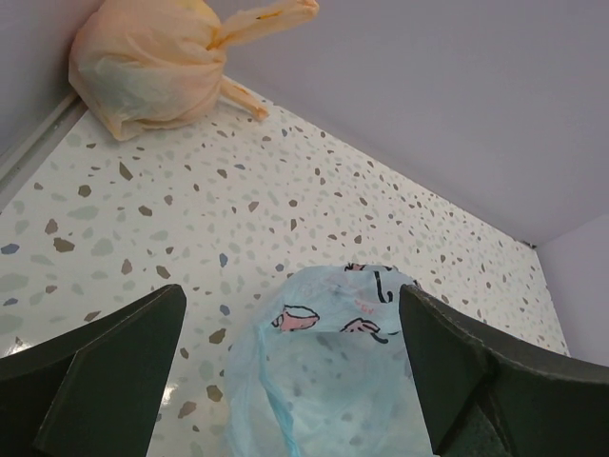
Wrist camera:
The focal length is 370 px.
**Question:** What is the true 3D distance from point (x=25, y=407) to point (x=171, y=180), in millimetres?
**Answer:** 517 millimetres

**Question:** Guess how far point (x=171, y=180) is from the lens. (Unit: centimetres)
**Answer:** 54.6 centimetres

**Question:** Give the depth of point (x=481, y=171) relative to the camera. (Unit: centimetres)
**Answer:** 89.4 centimetres

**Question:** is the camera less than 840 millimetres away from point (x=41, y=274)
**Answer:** yes

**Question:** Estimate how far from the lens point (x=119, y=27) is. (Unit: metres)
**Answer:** 0.482 metres

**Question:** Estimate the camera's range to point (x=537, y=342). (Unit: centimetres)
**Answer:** 82.5 centimetres

